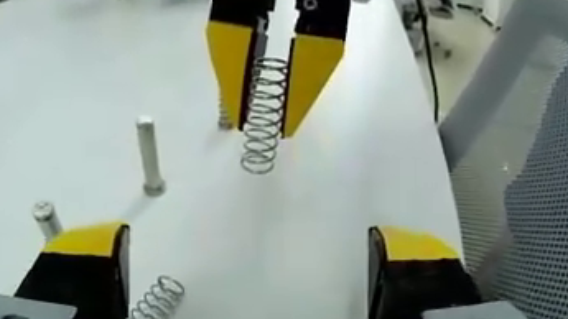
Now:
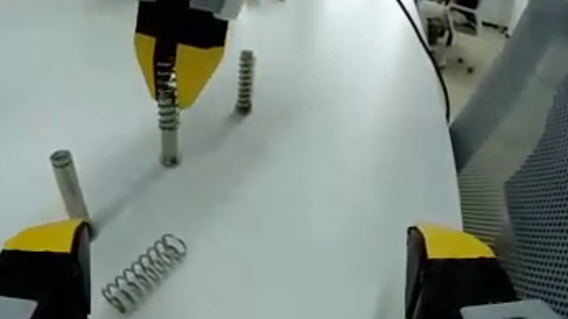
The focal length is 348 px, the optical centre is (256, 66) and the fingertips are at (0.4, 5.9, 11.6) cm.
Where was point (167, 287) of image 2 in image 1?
out of view
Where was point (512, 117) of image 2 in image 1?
[504, 119]
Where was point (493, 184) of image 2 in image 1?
[488, 193]
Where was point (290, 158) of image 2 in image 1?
[280, 177]
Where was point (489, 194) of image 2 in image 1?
[485, 204]
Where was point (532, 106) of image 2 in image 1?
[525, 107]
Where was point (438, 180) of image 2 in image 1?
[433, 191]
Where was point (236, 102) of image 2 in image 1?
[218, 118]
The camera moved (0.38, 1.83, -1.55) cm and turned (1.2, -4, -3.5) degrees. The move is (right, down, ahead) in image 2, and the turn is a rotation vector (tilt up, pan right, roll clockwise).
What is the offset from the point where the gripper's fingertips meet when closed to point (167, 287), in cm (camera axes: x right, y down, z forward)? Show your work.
Same point in image 1: out of view, so can't triangulate
Estimated depth ≈ 14.5 cm
Right of the camera ≈ -4.5 cm
Down from the camera ≈ 11.1 cm
From the fingertips = (right, down, depth) − fingertips = (-4.5, 11.1, 14.5) − (0.4, 5.9, 11.6) = (-4.9, 5.2, 2.9) cm
Between the fingers? no
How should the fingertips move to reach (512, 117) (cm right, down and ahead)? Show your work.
Same point in image 1: (504, 119)
Lens distortion: too large to triangulate
Estimated depth ≈ 23.9 cm
Right of the camera ≈ 22.1 cm
Down from the camera ≈ 4.5 cm
From the fingertips = (right, down, depth) − fingertips = (22.1, 4.5, 23.9) − (0.4, 5.9, 11.6) = (21.7, -1.4, 12.3) cm
Between the fingers? no
